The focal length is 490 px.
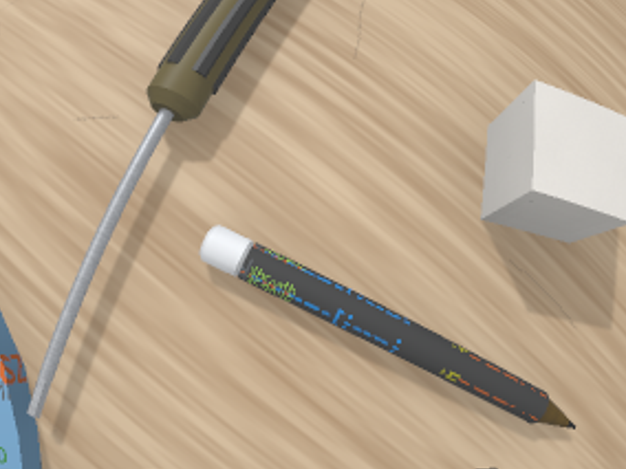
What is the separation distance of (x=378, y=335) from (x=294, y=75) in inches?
2.85

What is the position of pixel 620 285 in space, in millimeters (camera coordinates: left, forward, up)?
(-90, 124, -11)

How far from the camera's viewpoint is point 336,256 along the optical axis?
0.119 metres

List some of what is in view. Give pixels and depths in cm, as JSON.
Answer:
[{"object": "cube", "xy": [558, 166], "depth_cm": 9.9}, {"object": "screwdriver", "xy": [195, 80], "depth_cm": 11.2}, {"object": "pen", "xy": [378, 326], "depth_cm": 10.7}]

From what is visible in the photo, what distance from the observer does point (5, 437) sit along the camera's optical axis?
0.094m

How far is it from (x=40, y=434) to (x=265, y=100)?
10.5 centimetres

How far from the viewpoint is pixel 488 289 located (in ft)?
0.396

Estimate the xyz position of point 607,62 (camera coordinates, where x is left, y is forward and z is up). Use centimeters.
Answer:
(-9.8, 14.1, 6.4)

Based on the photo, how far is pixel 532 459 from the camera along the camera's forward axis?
0.367 ft

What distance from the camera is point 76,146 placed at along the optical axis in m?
0.121

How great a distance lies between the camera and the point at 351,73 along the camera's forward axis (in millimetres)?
131

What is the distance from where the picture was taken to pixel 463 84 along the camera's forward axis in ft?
0.436

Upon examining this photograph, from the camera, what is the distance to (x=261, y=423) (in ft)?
0.359
